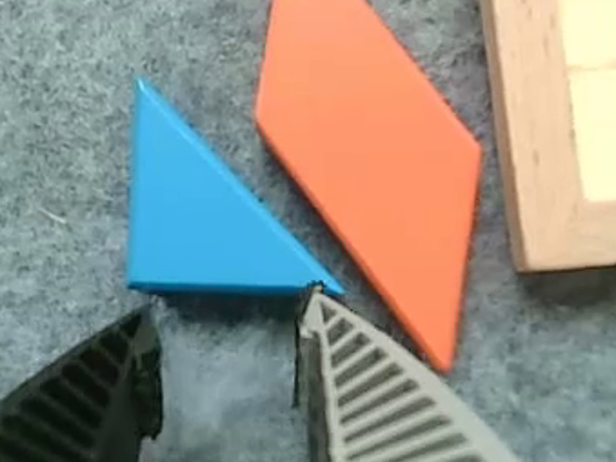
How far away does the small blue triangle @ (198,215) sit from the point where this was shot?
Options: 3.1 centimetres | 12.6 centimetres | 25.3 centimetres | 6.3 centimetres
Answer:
12.6 centimetres
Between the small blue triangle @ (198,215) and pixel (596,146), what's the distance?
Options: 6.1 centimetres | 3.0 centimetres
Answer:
6.1 centimetres
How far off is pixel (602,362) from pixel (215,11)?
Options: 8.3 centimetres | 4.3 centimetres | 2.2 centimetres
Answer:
8.3 centimetres
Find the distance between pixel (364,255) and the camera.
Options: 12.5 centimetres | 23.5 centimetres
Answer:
12.5 centimetres
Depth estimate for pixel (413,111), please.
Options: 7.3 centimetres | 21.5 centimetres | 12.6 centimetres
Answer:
12.6 centimetres
